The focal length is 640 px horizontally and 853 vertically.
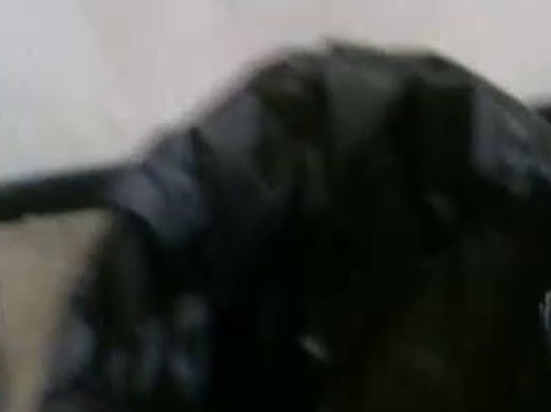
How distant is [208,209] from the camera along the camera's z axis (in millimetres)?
342

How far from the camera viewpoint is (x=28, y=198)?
75.8 cm

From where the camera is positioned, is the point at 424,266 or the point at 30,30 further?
the point at 30,30

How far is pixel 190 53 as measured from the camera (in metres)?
0.59

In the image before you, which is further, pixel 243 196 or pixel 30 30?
pixel 30 30

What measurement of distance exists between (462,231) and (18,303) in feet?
1.81

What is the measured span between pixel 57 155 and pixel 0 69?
0.11m

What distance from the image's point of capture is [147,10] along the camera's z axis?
0.56 meters

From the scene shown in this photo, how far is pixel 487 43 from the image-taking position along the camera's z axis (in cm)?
56.0

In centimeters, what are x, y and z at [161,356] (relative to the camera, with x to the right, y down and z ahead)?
(-6.4, 6.3, 34.5)

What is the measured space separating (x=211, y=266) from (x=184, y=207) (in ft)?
0.11

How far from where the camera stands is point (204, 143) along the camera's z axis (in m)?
0.33

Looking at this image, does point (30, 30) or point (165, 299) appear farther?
point (30, 30)

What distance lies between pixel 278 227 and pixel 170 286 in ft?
0.21

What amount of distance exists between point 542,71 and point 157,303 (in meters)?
0.39

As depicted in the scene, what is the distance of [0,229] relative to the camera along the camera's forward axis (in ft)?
2.52

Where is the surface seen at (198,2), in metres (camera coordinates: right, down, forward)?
(-0.069, -0.131, 0.555)

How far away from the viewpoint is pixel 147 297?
0.34 meters

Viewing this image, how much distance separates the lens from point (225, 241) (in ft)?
1.15

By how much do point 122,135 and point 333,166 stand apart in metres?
0.39

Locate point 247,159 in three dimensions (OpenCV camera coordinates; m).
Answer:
(-0.016, -0.018, 0.335)
